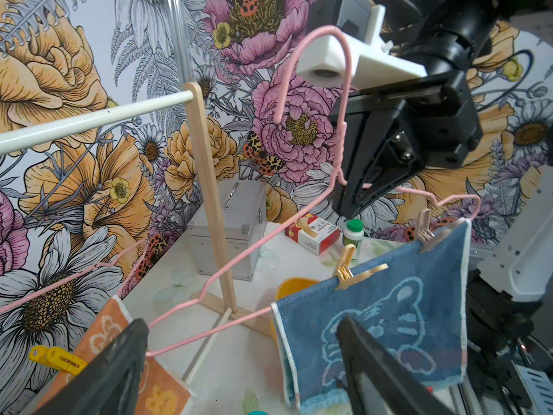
Suppose this picture is shown in an ordinary, unmirrored preview. Does the wooden clothespin at (429, 238) appear on the left or right side of the yellow clothespin at (54, 358)? right
Someone behind the camera is looking at the wooden clothespin at (429, 238). Which way should they turn their head to see the yellow clothespin at (54, 358), left or right? left
A scan reads the image's pixels row by row starting from the top. Which does it reach first, the yellow clothespin at (54, 358) or the wooden clothespin at (429, 238)? the wooden clothespin
